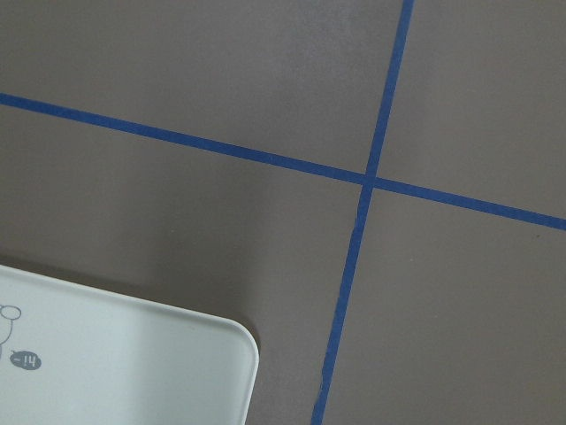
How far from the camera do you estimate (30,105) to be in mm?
378

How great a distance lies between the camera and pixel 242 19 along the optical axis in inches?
15.07

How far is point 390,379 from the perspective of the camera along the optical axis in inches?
14.66

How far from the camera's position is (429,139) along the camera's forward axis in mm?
380

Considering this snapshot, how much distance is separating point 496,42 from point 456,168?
0.126m

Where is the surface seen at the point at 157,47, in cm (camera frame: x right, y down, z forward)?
(-11.7, -15.3, 38.1)

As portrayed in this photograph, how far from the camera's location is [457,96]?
38.1cm

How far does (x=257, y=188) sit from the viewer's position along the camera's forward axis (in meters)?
0.377

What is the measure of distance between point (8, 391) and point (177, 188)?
238 millimetres

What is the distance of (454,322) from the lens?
0.375 metres

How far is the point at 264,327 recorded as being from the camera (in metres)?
0.373

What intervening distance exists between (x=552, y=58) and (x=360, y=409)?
0.373 meters

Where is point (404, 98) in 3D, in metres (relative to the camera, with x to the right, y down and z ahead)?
(0.113, -0.105, 0.381)

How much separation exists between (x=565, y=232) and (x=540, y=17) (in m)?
0.205

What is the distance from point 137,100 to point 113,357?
9.28 inches

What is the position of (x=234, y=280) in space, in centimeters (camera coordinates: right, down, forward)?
(-4.4, 6.3, 37.4)

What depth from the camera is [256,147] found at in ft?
1.242

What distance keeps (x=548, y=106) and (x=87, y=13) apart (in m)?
0.442
